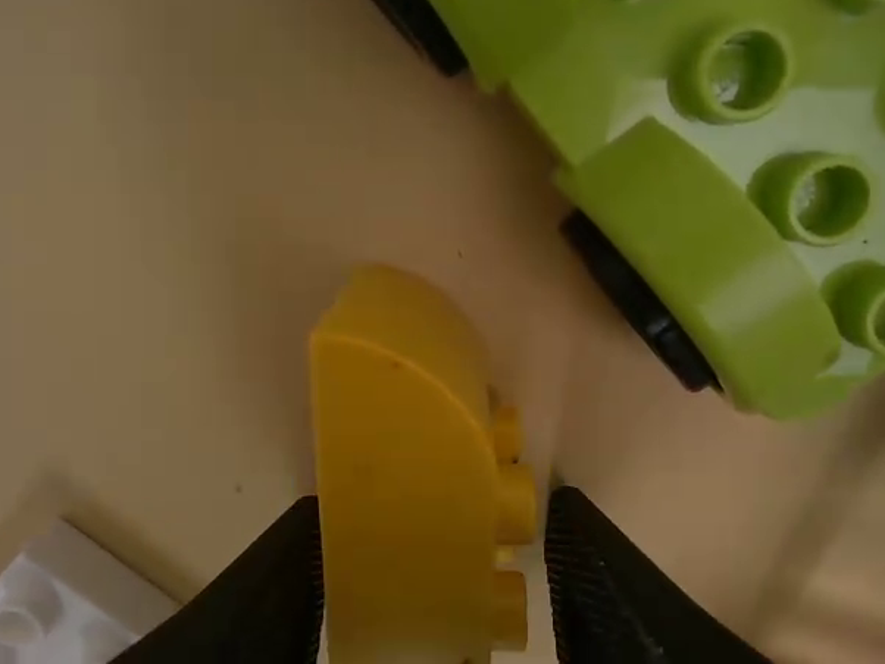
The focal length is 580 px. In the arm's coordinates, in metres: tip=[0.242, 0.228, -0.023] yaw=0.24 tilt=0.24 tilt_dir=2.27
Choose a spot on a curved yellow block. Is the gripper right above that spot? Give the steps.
Curved yellow block: at (418, 503)
Where the gripper would land: (438, 524)
Offset right in the image ≈ 0.000 m
Offset up in the image ≈ 0.022 m
Image right, in the arm's axes = (cos(yaw), sin(yaw)) = (cos(0.24), sin(0.24)) = (0.971, 0.238)
Image up, in the arm's axes = (-sin(yaw), cos(yaw)) = (-0.238, 0.971)
Move = offset right * image right + offset up * image up = 0.000 * (0.971, 0.238) + 0.022 * (-0.238, 0.971) = (-0.005, 0.021) m
New position = tip + move = (0.242, 0.228) + (-0.005, 0.021) = (0.237, 0.249) m
Length of the move = sqrt((-0.005)^2 + 0.021^2) = 0.022 m
Lined up (within 0.02 m)? 0.022 >= 0.02, so no
